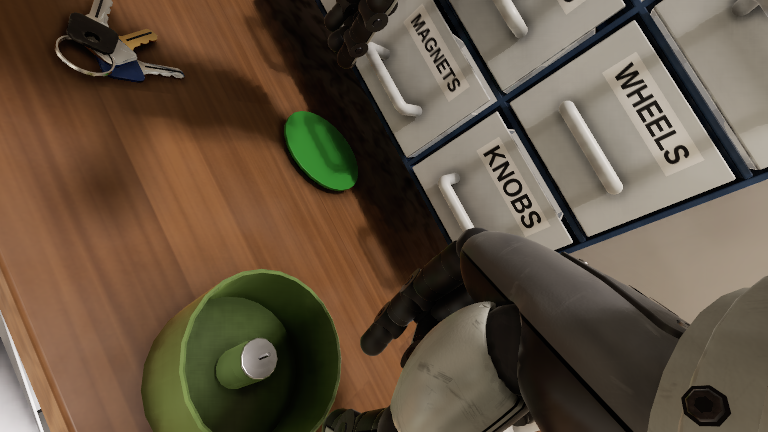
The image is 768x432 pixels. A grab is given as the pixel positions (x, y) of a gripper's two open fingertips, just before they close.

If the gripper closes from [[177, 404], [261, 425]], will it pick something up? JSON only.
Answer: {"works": false, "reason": "slips"}

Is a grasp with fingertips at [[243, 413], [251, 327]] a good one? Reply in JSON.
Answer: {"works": true}

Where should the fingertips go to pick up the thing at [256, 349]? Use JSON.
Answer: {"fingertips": [[226, 327], [248, 410]]}

